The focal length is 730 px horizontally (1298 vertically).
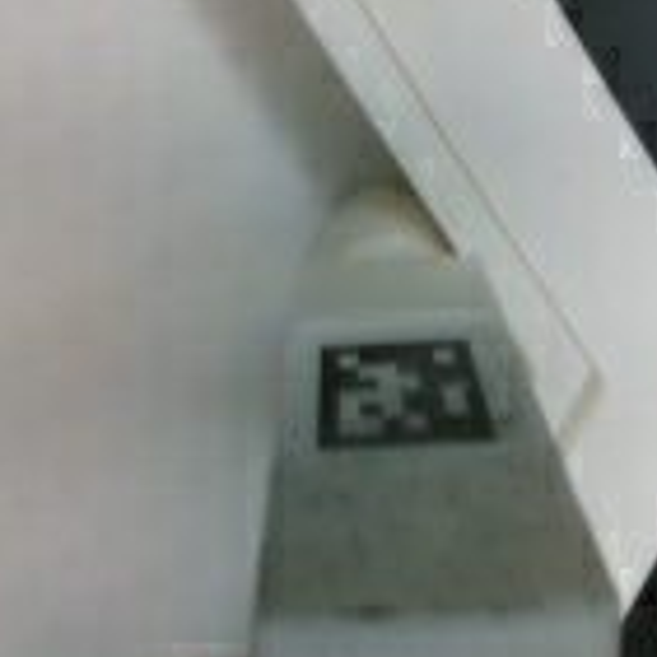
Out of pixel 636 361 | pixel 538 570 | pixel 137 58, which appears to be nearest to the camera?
pixel 538 570

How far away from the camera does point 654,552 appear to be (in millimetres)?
132

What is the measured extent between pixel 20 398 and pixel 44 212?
0.024m

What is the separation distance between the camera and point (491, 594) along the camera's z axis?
0.062m

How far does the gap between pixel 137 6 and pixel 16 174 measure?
3.2 centimetres

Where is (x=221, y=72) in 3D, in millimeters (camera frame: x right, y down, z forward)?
(-21, -29, 148)

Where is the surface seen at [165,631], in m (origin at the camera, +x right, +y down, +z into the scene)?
(-0.036, 0.038, 0.166)

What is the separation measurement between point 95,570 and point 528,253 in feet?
0.332

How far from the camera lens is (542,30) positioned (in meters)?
0.119

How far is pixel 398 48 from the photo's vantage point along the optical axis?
120 millimetres

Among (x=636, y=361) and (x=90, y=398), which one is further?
(x=90, y=398)

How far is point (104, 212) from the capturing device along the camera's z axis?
0.153 m

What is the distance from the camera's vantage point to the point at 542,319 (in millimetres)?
126

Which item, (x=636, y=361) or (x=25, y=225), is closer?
(x=636, y=361)

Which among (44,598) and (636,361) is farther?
(44,598)

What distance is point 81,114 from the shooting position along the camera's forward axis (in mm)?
150

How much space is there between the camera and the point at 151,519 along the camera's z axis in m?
0.162

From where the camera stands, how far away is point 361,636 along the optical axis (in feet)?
0.200

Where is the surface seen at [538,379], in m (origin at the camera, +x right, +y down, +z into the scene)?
(0.037, 0.005, 0.128)

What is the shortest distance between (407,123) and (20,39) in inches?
3.09

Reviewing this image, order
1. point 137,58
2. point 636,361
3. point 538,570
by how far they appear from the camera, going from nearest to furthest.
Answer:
point 538,570
point 636,361
point 137,58

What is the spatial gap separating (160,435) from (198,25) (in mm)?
49

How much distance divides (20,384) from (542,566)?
0.414 ft
